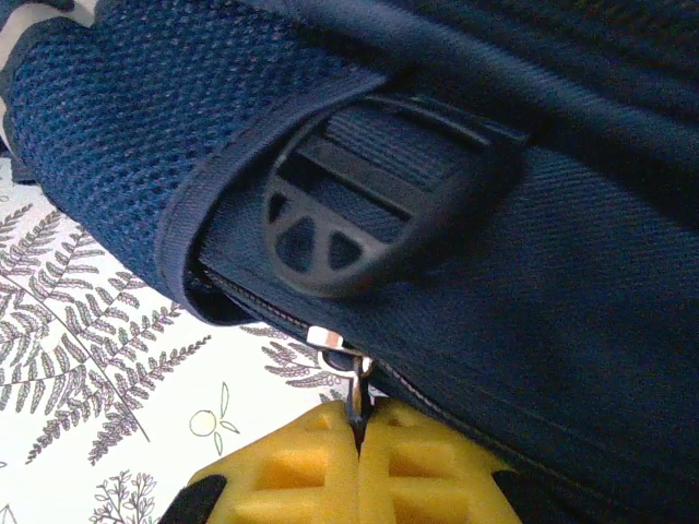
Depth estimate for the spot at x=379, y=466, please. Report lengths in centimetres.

6.5cm

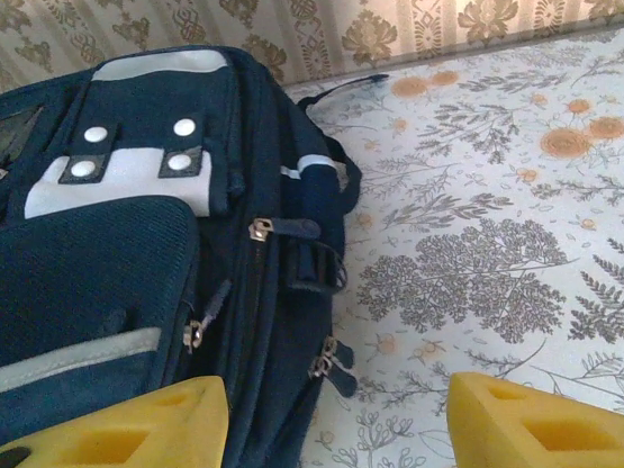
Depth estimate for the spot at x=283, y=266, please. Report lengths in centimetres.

23.5cm

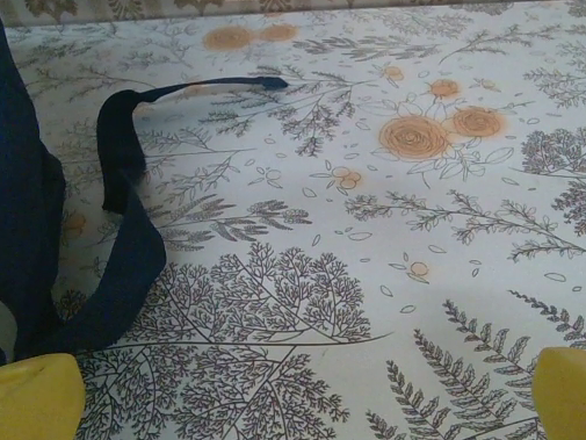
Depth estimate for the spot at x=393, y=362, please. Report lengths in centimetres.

17.8cm

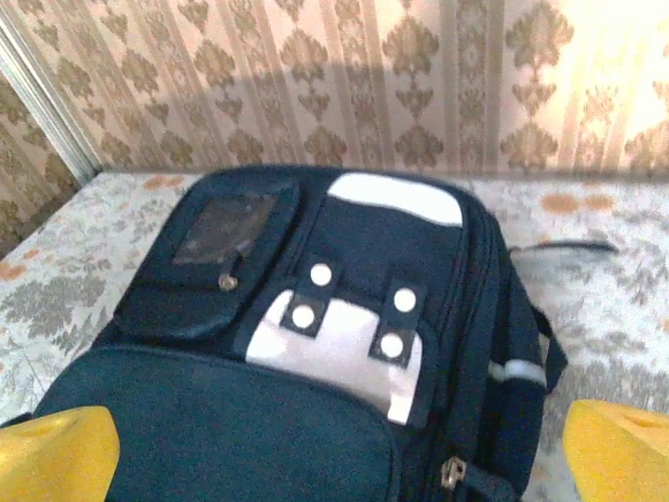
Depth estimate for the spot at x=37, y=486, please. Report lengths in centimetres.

7.1cm

